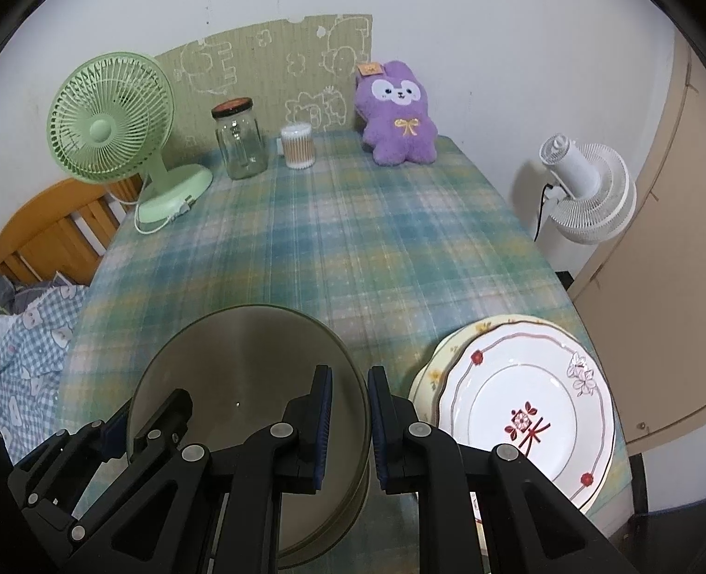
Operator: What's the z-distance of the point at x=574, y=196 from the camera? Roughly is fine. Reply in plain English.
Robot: Roughly 52 centimeters from the viewpoint.
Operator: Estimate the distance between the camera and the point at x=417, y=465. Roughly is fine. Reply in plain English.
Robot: Roughly 7 centimeters.
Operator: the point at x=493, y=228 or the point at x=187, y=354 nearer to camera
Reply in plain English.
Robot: Should be the point at x=187, y=354.
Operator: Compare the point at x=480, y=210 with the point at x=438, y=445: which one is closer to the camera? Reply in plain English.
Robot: I'd say the point at x=438, y=445.
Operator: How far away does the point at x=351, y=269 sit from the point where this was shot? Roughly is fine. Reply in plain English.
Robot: I'd say 32 centimeters.
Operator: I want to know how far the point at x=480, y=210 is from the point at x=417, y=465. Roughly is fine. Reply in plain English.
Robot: Around 41 centimeters, point to point.
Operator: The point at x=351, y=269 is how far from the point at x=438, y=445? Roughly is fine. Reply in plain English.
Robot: Approximately 27 centimeters.
